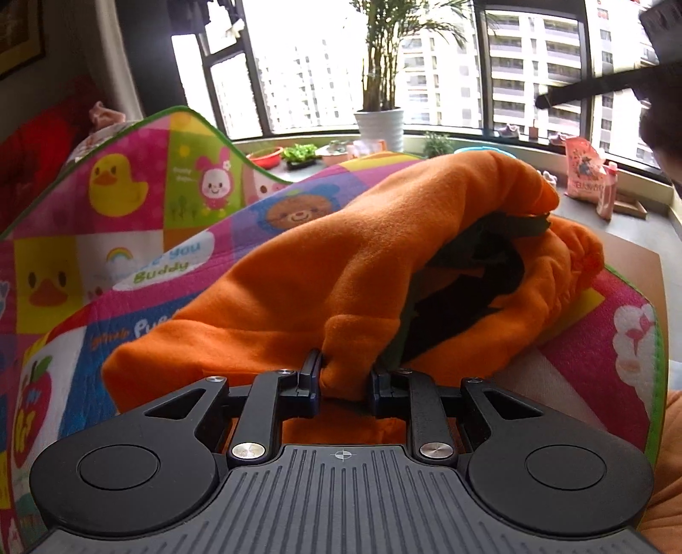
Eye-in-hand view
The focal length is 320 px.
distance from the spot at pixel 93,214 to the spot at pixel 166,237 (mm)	162
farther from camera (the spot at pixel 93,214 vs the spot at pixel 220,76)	spot at pixel 220,76
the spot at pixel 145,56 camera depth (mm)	760
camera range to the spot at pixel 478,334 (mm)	145
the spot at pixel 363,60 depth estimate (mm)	1643
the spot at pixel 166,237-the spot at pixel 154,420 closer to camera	spot at pixel 154,420
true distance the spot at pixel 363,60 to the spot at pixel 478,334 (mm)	2055
